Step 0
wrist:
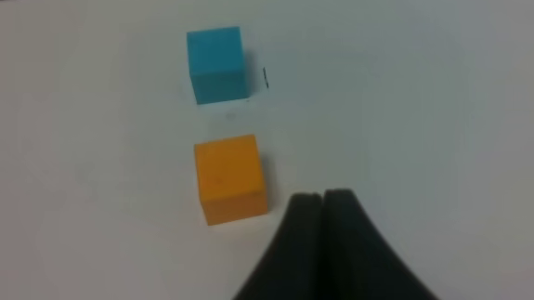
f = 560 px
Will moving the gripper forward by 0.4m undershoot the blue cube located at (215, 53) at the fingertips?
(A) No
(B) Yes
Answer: A
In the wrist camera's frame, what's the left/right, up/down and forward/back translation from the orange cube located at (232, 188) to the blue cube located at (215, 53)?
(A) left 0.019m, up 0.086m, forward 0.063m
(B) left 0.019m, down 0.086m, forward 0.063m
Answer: A
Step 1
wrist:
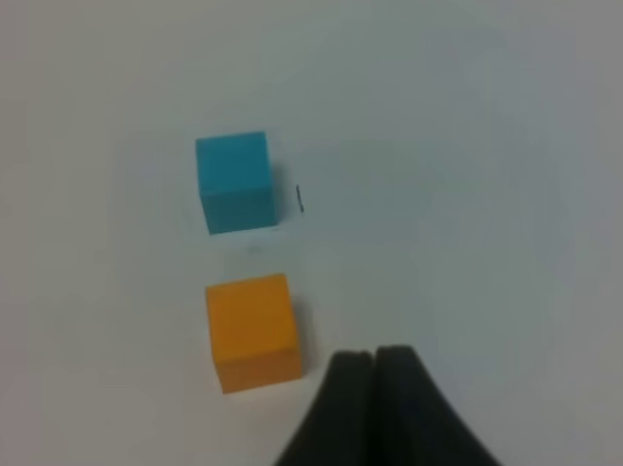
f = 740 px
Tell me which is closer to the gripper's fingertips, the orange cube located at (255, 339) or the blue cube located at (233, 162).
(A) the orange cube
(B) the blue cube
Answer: A
